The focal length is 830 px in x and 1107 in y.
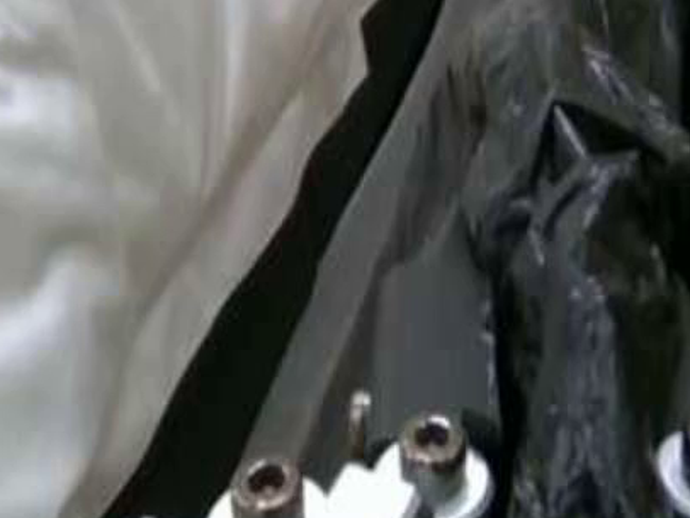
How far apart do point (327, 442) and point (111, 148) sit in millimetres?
267

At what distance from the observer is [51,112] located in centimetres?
28.7

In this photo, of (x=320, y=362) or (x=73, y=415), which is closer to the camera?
(x=73, y=415)

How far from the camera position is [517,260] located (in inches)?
4.19

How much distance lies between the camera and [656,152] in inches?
4.19

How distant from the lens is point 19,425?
249 millimetres

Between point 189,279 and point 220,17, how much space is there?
91 mm

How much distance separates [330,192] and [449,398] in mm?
547

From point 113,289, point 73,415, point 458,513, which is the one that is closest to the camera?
point 458,513

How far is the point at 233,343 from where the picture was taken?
50.1 cm

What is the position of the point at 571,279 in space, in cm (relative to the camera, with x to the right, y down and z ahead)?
(2.7, 0.2, 9.7)

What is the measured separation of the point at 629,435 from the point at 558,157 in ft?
0.105

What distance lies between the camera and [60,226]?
0.282 metres

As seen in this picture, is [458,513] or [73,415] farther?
[73,415]

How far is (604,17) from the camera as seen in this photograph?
11.6 cm

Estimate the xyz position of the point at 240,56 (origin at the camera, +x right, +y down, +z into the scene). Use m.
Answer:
(-0.048, -0.072, 0.396)

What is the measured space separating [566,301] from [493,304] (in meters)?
0.015

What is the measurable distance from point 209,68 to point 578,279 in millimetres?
305

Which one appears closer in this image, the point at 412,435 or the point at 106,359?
the point at 412,435

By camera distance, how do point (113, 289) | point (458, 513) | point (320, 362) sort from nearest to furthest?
point (458, 513)
point (113, 289)
point (320, 362)

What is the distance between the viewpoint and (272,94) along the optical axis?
0.425 metres

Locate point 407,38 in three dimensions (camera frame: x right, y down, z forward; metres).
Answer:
(0.062, -0.164, 0.814)

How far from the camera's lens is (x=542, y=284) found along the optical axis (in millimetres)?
100
